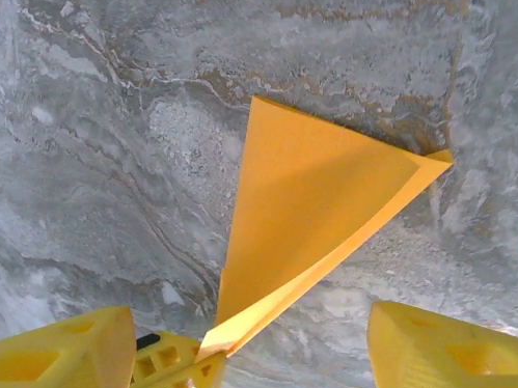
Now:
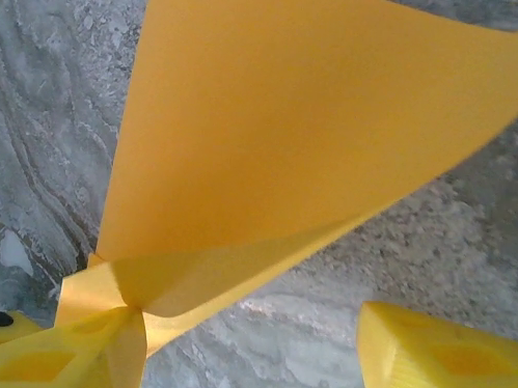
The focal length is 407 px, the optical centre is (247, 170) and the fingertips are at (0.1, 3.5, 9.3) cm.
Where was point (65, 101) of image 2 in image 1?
[172, 198]
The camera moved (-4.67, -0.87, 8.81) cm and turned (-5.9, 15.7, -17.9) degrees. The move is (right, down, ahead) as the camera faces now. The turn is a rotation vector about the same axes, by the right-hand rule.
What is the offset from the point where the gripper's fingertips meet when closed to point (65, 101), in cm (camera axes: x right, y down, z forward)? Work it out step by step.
Match in image 1: (172, 198)
Lens distortion: small, but the shift is too small to rely on once the turn is undone
Depth ~ 13.8 cm
Right of the camera = (x - centre x) * depth / focal length = (65 - 247) * 13.8 / 407 = -6.2 cm
Down from the camera = (y - centre y) * depth / focal length = (101 - 170) * 13.8 / 407 = -2.3 cm
From the fingertips = (right, down, depth) - fingertips = (-6.2, -2.3, 13.8) - (0.1, 3.5, 9.3) = (-6.3, -5.8, 4.5) cm
Between the fingers? no
